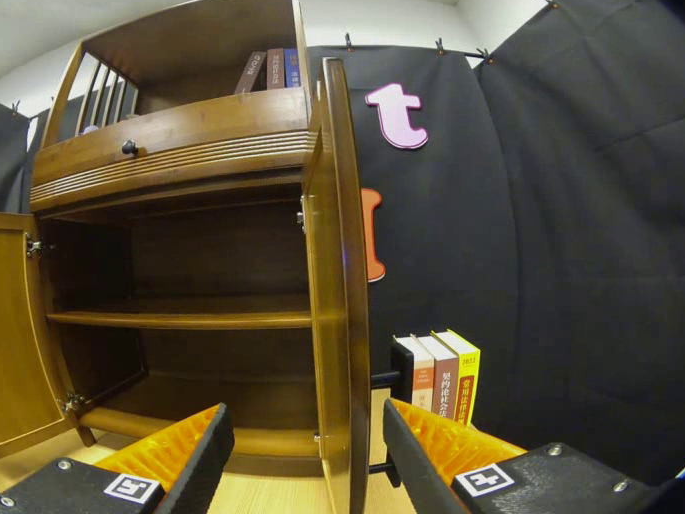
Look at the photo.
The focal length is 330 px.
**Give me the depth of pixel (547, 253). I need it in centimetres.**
26.5 centimetres.

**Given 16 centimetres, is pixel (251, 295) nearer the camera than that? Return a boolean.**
False

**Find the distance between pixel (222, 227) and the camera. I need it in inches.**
9.5 inches.

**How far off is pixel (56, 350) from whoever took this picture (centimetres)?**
13.4 centimetres.

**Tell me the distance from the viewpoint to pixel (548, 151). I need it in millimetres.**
252 millimetres.

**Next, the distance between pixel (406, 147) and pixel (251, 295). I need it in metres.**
0.212 metres.

